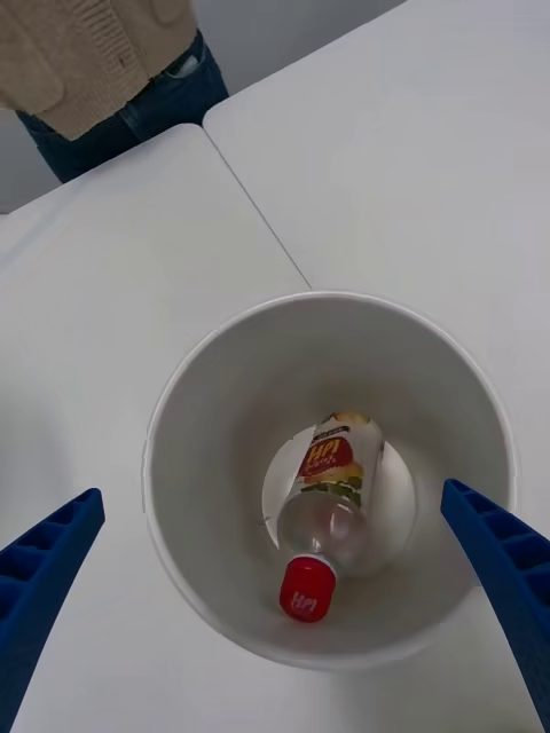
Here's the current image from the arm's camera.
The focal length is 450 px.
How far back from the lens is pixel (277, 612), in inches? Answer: 10.8 in
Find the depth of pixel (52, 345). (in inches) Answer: 23.1 in
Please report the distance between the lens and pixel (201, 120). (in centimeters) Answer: 75.4 cm
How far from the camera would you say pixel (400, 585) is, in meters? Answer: 0.306 m
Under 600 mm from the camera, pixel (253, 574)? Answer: yes
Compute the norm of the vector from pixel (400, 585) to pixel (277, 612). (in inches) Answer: 3.5 in
